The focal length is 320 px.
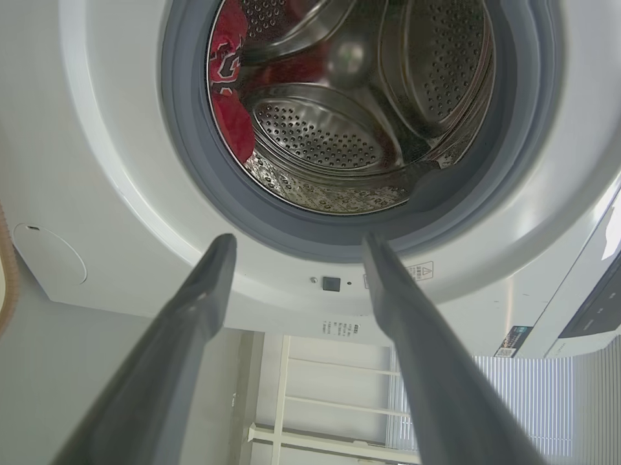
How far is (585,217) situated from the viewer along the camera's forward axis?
29.6 cm

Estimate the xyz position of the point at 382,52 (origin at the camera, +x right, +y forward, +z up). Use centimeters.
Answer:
(13.4, 58.4, 33.8)

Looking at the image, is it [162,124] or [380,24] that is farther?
[380,24]

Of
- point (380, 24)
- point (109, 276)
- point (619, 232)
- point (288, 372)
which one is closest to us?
point (619, 232)

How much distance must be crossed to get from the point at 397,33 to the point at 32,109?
0.56m

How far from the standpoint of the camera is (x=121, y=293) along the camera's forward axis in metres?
0.46

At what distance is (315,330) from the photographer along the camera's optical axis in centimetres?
44.3

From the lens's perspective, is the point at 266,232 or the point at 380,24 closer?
the point at 266,232

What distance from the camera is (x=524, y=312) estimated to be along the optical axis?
1.238 ft

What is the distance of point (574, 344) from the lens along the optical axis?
0.41 metres

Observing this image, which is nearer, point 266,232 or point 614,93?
point 614,93

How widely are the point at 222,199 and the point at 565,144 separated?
337 mm

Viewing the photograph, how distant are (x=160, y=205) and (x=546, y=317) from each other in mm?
480

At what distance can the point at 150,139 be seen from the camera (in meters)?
0.33

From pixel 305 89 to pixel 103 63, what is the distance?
43.2cm

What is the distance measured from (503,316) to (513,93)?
259 millimetres

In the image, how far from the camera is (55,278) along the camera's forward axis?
1.516ft

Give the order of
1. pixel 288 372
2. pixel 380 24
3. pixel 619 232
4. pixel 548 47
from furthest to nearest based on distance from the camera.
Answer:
pixel 288 372
pixel 380 24
pixel 619 232
pixel 548 47

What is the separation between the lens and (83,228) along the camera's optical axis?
39.0cm

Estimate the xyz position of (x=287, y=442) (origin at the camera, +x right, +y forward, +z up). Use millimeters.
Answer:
(-152, 2062, -1360)

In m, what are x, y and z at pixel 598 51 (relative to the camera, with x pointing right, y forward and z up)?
(0.221, 0.232, 0.139)

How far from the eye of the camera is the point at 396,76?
1.982ft

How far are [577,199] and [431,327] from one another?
319 mm
